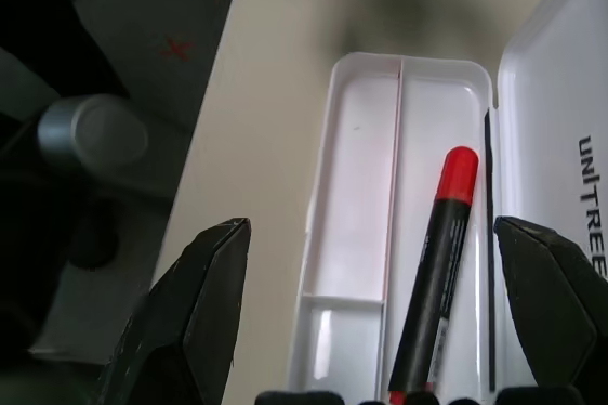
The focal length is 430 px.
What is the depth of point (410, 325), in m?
0.179
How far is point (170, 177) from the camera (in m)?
0.404
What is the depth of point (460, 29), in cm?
25.4
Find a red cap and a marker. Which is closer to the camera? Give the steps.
Red cap: at (458, 179), depth ≈ 20.1 cm
Marker: at (419, 354), depth ≈ 17.3 cm
Comparison: 17.3 < 20.1
Closer: marker
